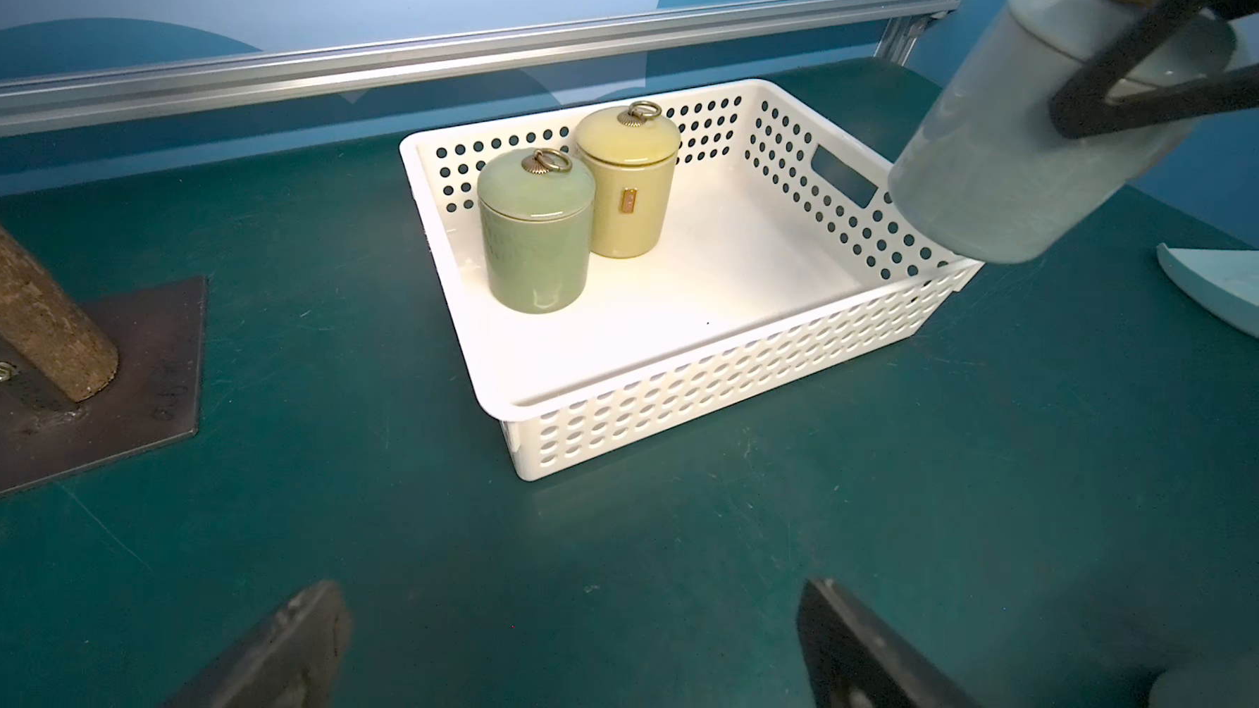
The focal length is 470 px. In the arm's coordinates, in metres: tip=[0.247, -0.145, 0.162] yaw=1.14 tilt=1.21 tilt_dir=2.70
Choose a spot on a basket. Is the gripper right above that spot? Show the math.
Basket: pixel (711, 386)
Going straight down, the gripper lands at: (562, 699)
Gap right in the picture ~ 0.082 m
Gap up in the picture ~ 0.130 m
Picture right, in the arm's axes = (cos(yaw), sin(yaw)) = (cos(1.14), sin(1.14)) = (0.418, 0.909)
Picture up, in the arm's axes = (-sin(yaw), cos(yaw)) = (-0.909, 0.418)
Move = gap right * picture right + gap up * picture up = 0.082 * (0.418, 0.909) + 0.130 * (-0.909, 0.418) = (-0.084, 0.129) m
New position = tip + move = (0.247, -0.145) + (-0.084, 0.129) = (0.163, -0.016) m
Length of the move = sqrt((-0.084)**2 + 0.129**2) = 0.154 m
Lined up (within 0.02 m)? 0.154 >= 0.02, so no
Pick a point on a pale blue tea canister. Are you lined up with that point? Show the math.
Pale blue tea canister: pixel (1004, 177)
Going straight down, the gripper lands at: (562, 699)
Gap right in the picture ~ 0.177 m
Gap up in the picture ~ 0.145 m
Picture right, in the arm's axes = (cos(yaw), sin(yaw)) = (cos(1.14), sin(1.14)) = (0.418, 0.909)
Picture up, in the arm's axes = (-sin(yaw), cos(yaw)) = (-0.909, 0.418)
Move = gap right * picture right + gap up * picture up = 0.177 * (0.418, 0.909) + 0.145 * (-0.909, 0.418) = (-0.058, 0.222) m
New position = tip + move = (0.247, -0.145) + (-0.058, 0.222) = (0.189, 0.077) m
Length of the move = sqrt((-0.058)**2 + 0.222**2) = 0.229 m
Lined up (within 0.02 m)? 0.229 >= 0.02, so no
